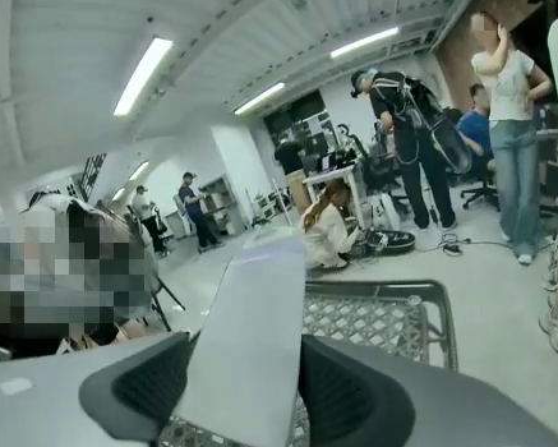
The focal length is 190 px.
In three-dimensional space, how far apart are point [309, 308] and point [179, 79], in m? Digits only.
2.69
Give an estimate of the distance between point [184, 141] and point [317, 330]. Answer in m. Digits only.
4.04
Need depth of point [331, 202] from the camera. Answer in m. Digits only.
1.57
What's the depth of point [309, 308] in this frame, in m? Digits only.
0.49
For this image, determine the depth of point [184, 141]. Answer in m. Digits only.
3.39
